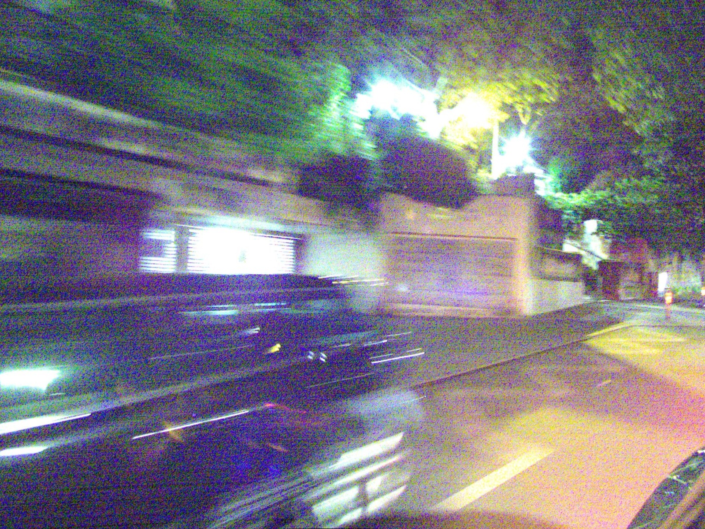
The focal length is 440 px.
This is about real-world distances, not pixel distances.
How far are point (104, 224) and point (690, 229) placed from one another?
80.0 ft

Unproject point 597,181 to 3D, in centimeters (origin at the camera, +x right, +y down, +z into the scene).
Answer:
(1304, -424, 2400)

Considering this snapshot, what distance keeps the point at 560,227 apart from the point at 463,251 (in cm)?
1133

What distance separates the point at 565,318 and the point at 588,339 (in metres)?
2.99

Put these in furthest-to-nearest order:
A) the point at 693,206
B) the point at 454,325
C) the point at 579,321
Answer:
the point at 693,206 > the point at 579,321 > the point at 454,325

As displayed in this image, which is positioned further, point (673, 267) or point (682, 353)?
point (673, 267)

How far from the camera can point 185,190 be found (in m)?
9.37

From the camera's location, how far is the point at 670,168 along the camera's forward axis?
2189cm

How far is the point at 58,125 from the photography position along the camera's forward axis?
180 inches

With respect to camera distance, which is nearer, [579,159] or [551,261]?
[551,261]

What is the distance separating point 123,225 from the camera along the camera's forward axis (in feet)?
23.2

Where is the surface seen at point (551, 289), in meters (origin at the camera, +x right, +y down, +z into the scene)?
(5.86, 0.71, 13.26)

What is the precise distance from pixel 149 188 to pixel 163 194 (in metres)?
0.52

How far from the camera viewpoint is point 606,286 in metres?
18.4

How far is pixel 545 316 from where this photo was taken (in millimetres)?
12274

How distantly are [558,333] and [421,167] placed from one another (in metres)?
5.49

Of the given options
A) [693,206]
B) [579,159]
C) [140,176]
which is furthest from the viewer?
[579,159]

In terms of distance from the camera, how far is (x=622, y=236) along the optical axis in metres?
19.4

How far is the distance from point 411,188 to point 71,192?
818 cm

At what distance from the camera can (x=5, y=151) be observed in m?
5.71

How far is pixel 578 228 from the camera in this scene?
2470cm

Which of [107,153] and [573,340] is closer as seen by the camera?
[107,153]

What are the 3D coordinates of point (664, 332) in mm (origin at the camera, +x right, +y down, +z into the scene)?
(6978, 1467, 10210)
